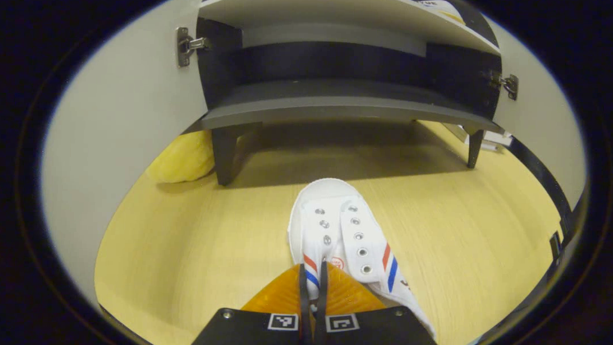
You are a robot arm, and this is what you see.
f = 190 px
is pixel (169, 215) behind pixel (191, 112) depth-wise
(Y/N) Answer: Y
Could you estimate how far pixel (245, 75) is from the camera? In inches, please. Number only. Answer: 13.4
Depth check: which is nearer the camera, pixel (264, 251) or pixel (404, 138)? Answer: pixel (264, 251)
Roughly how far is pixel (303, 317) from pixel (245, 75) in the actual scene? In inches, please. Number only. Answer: 17.7
